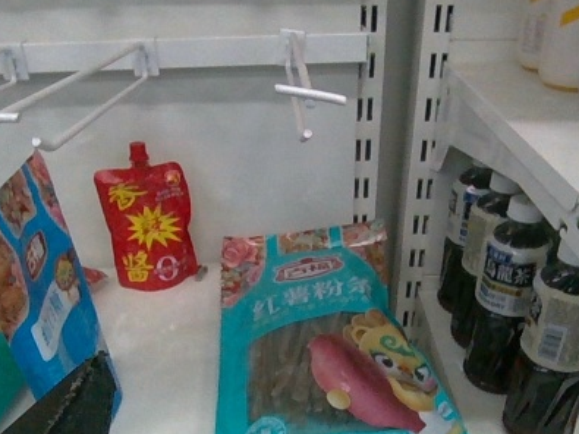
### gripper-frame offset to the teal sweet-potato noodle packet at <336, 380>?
1.0in right, 10.6in down, 11.4in forward

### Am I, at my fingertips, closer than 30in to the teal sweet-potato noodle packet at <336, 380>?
yes

